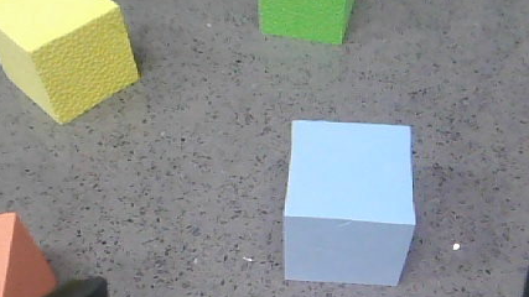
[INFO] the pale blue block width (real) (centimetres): 5.8
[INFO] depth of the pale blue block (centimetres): 27.6
